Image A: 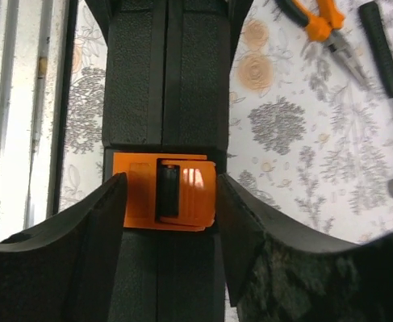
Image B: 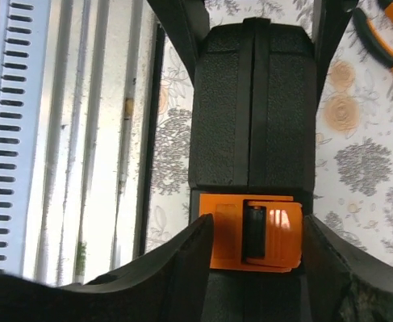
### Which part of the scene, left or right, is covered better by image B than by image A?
left

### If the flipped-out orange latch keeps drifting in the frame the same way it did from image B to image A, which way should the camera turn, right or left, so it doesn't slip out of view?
left

